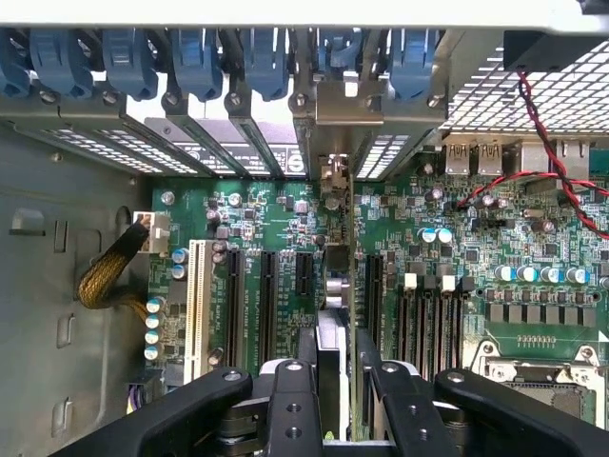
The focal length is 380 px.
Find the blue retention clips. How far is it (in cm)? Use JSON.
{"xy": [191, 61], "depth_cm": 10.3}
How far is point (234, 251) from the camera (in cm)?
21.8
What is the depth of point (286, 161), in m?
0.184
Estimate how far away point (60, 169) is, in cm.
16.0
